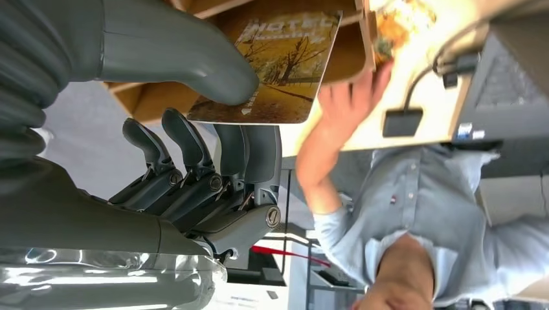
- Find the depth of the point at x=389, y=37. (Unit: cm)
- 28.1 centimeters.
